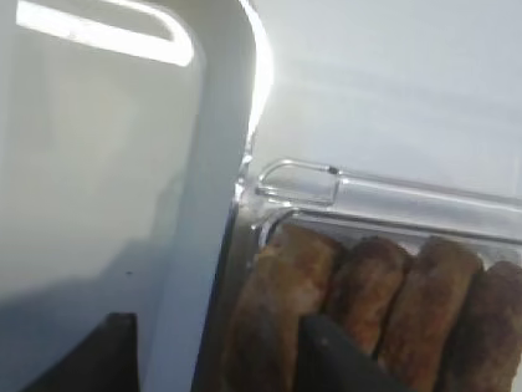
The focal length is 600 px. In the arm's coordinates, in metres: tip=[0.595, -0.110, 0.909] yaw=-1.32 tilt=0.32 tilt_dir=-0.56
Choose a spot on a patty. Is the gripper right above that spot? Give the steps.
Patty: pixel (259, 366)
Spot straight below the gripper: (213, 350)
Offset right in the image ≈ 0.009 m
Offset up in the image ≈ -0.002 m
Image right, in the arm's axes = (cos(yaw), sin(yaw)) = (cos(-1.32), sin(-1.32)) = (0.248, -0.969)
Image up, in the arm's axes = (-sin(yaw), cos(yaw)) = (0.969, 0.248)
Move = offset right · image right + offset up · image up = 0.009 · (0.248, -0.969) + (-0.002) · (0.969, 0.248) = (0.000, -0.009) m
New position = tip + move = (0.595, -0.110) + (0.000, -0.009) = (0.595, -0.119) m
Length of the move = √(0.000² + (-0.009)²) = 0.009 m
Lined up (within 0.02 m)? 0.009 < 0.02, so yes
